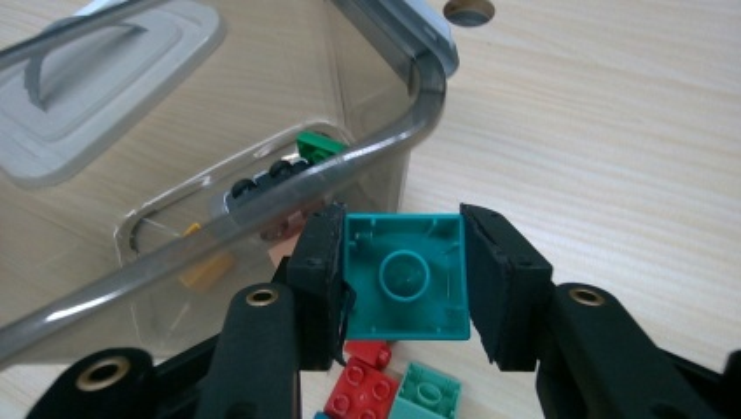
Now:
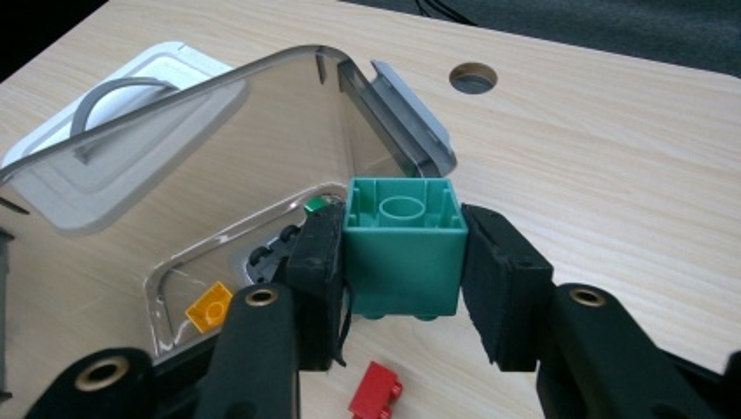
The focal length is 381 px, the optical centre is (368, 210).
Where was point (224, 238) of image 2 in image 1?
[202, 183]
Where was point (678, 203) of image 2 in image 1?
[693, 130]
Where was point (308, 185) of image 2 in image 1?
[292, 125]
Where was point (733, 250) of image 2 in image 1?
out of view
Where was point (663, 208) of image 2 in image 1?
[676, 136]
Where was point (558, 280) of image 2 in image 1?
[566, 212]
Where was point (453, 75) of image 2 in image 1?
[447, 10]
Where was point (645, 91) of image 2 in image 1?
[654, 18]
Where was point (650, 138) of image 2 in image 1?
[661, 66]
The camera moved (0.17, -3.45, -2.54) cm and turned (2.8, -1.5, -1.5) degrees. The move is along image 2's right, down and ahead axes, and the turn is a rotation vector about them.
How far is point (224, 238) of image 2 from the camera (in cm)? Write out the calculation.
Same point in image 1: (202, 183)
Lens distortion: small
With the camera's turn undone = (202, 183) rotated by (-2.8, 1.5, 1.5) degrees = (215, 198)
Parallax in y = 198 - 238 = -40 px
Pixels from centre = 198 - 210 = -12 px
Depth = (focal length * move down - pixels from centre * move ahead) / parallax = (381 * (-3.45) - (-12) * (-2.54)) / (-40) = (-1314.45 - 30.48) / (-40) = -1344.93 / (-40) = 33.6 cm
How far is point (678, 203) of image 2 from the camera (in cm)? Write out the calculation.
Same point in image 1: (693, 130)
Lens distortion: small
With the camera's turn undone = (693, 130) rotated by (-2.8, 1.5, 1.5) degrees = (710, 156)
Parallax in y = 156 - 203 = -47 px
Pixels from centre = 156 - 210 = -54 px
Depth = (focal length * move down - pixels from centre * move ahead) / parallax = (381 * (-3.45) - (-54) * (-2.54)) / (-47) = (-1314.45 - 137.16) / (-47) = -1451.61 / (-47) = 30.9 cm
